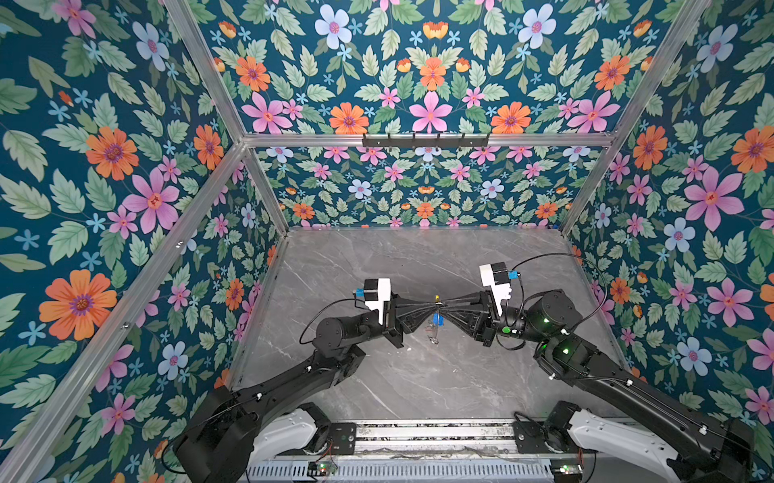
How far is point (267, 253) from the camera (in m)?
1.164
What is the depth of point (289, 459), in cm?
73.6
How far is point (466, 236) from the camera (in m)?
1.211
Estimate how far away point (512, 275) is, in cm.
52.0
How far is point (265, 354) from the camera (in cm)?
90.0
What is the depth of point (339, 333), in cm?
52.2
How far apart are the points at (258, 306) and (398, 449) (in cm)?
67.8
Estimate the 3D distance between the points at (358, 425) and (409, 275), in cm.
50.2
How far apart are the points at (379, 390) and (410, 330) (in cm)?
35.8
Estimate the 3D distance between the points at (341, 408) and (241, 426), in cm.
44.0
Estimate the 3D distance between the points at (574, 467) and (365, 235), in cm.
97.7
